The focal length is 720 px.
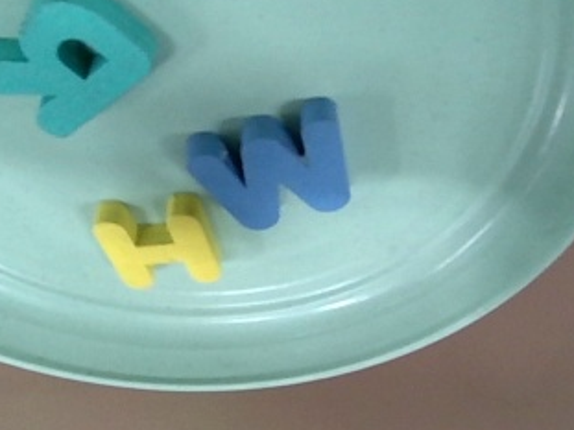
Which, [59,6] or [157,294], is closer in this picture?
[59,6]

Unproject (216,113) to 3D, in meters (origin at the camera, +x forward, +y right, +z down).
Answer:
(0.173, -0.017, -0.024)

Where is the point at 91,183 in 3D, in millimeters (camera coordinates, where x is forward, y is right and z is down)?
(188, -51, -8)

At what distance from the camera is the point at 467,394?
0.945 ft

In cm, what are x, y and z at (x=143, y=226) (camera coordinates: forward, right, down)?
(19.9, -4.0, 0.3)

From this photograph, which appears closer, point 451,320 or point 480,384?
point 451,320

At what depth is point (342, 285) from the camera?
213mm

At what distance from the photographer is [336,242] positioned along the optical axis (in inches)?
8.07

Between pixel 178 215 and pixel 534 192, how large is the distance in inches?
3.54

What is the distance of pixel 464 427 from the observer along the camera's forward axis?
0.312 meters

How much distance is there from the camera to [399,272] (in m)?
0.206

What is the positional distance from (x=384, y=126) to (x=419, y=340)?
2.60 inches

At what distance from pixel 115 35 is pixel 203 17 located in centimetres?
1.9

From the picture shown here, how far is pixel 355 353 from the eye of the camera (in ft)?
0.703

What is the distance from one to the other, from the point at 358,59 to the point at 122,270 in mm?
91

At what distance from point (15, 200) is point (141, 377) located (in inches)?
2.66

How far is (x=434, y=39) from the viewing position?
0.158 metres

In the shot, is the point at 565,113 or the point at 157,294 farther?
the point at 157,294

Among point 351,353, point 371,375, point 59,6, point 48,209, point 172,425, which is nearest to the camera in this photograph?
point 59,6

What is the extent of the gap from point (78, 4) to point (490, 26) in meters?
0.086

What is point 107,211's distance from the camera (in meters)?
0.192

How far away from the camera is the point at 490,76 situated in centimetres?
16.3

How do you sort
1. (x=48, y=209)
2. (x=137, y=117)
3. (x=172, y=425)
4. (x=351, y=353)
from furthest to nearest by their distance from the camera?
(x=172, y=425) > (x=351, y=353) > (x=48, y=209) > (x=137, y=117)
